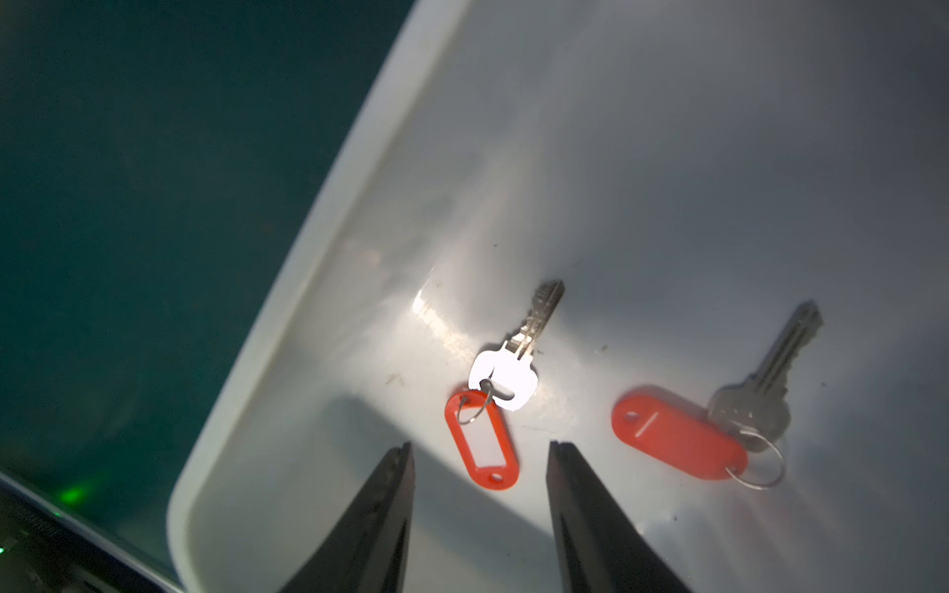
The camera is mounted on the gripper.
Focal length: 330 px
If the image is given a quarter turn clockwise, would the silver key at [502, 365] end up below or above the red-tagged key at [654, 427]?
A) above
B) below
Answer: A) above
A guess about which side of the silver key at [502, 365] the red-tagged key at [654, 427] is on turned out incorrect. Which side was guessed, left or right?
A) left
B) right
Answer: A) left
